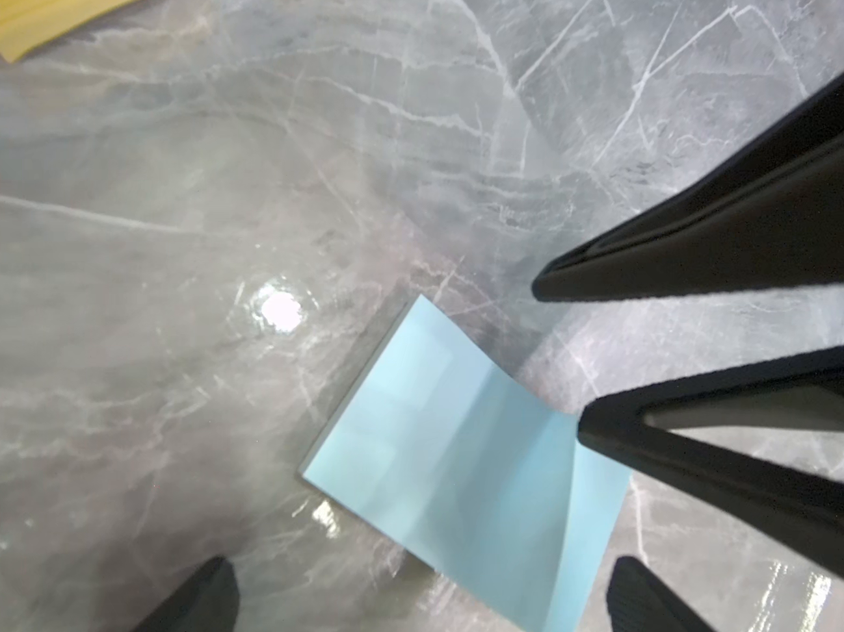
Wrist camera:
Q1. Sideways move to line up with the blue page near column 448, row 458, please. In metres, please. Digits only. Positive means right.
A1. 0.006

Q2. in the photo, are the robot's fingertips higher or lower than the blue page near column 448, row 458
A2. lower

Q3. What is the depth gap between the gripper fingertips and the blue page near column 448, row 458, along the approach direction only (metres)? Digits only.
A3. 0.027

